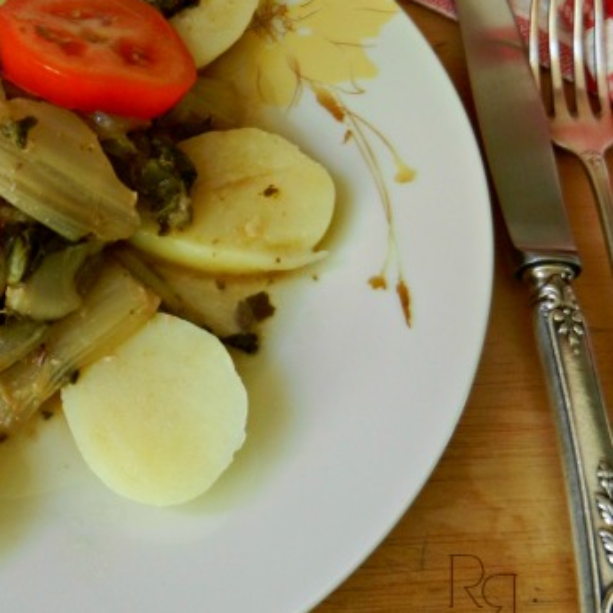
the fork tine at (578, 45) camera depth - 19.3 inches
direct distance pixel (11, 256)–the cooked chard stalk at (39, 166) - 1.0 inches
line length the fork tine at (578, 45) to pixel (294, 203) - 4.4 inches
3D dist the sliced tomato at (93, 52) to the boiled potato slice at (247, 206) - 2.3 inches
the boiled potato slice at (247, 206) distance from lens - 17.2 inches
